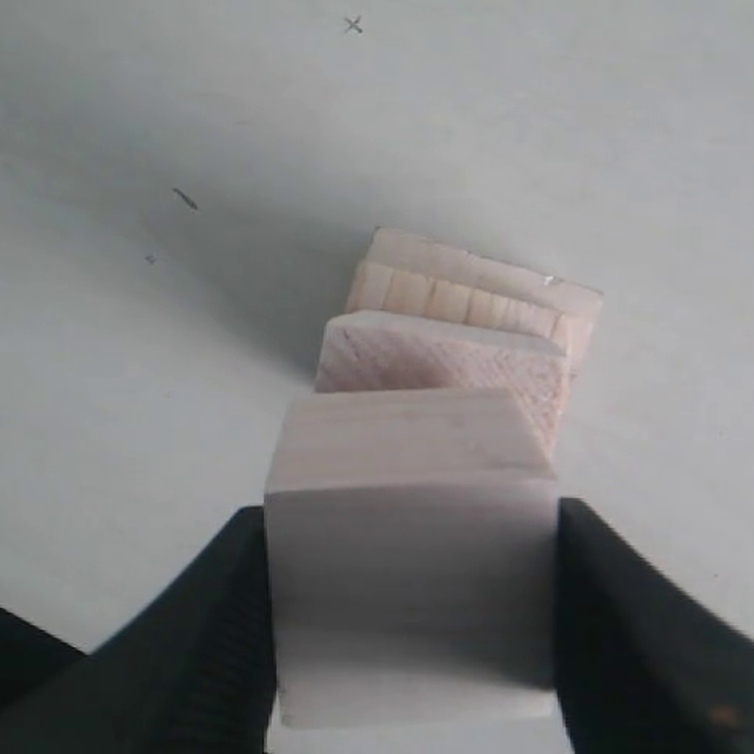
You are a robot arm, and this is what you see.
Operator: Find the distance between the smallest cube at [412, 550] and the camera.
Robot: Approximately 10.8 centimetres.
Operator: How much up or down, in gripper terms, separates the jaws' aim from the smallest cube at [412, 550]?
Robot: Up by 0.9 centimetres.
